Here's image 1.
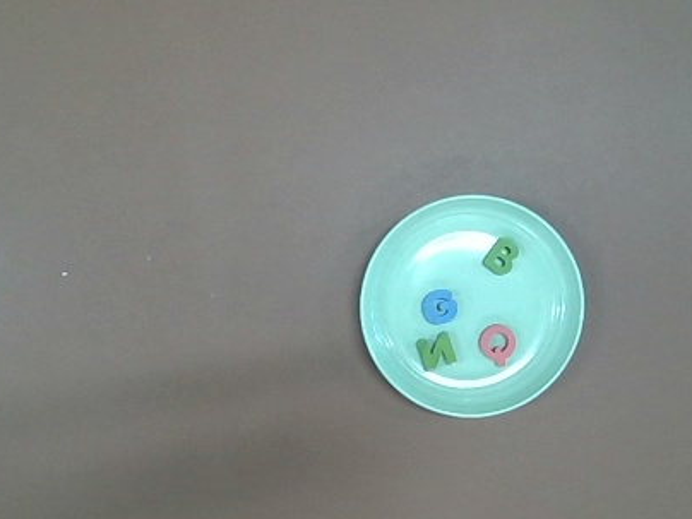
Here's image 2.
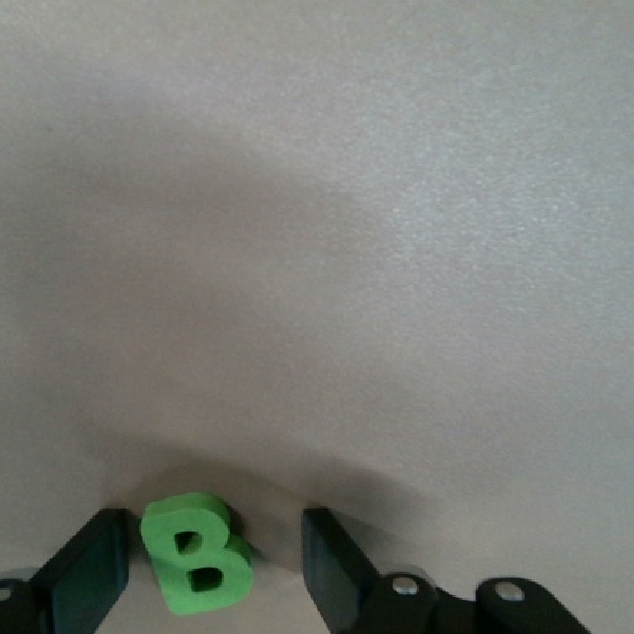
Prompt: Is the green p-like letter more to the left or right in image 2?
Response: left

